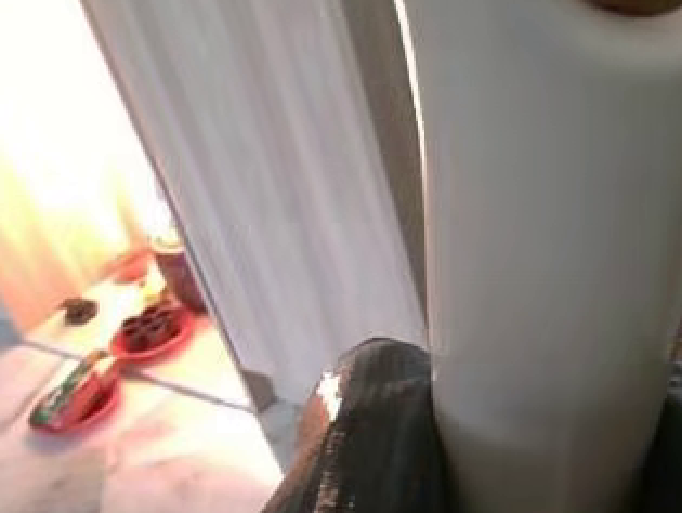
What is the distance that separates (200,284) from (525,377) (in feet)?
4.14

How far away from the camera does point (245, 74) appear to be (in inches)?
39.58

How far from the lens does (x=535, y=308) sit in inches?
2.56

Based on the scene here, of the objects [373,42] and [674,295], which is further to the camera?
[373,42]

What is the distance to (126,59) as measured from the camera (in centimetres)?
112.0

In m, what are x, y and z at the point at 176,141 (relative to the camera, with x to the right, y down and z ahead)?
(-0.199, -0.140, 1.152)

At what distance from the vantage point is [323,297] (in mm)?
1144

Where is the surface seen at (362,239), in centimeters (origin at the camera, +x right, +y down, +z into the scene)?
(2.7, -1.9, 103.4)

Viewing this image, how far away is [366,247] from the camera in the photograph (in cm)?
103.5

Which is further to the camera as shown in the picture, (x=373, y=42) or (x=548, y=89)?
(x=373, y=42)

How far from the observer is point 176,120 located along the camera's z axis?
1129 mm

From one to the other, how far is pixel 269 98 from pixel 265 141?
0.06 meters

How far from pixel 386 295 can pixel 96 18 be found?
18.47 inches

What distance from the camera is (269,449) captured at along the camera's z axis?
1.35 m

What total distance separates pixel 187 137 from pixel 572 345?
1.10 meters

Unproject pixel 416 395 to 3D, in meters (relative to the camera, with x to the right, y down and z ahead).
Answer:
(0.007, 0.013, 0.082)

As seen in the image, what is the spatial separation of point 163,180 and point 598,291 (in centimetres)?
118.8

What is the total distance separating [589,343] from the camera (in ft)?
0.21

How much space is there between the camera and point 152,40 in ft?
3.52

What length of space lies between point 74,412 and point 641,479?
1.54 meters

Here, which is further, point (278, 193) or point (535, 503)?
point (278, 193)
